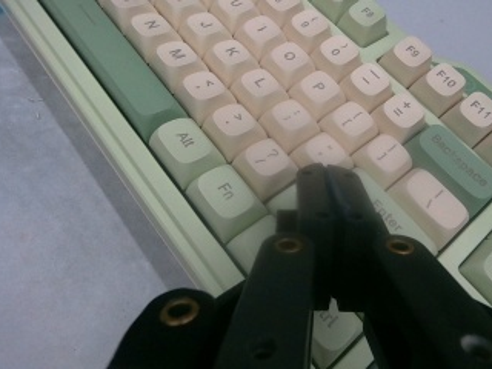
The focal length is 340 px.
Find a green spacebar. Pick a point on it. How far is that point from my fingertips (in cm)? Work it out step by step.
Where the fingertips would meet: at (322, 210), depth ≈ 11.2 cm
Green spacebar: at (151, 108), depth ≈ 11.6 cm
Forward = object depth - fingertip depth = 11.6 - 11.2 = 0.4 cm
Right of the fingertips ≈ -5.9 cm
Down from the fingertips ≈ -3.5 cm
Straight-line distance = √(forward² + right² + down²) = √(0.4² + (-5.9)² + (-3.5)²) = 6.9 cm
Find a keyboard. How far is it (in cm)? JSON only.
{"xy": [228, 91], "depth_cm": 12.6}
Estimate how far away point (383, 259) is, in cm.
6.9
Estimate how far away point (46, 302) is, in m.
0.106
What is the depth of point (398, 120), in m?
0.128
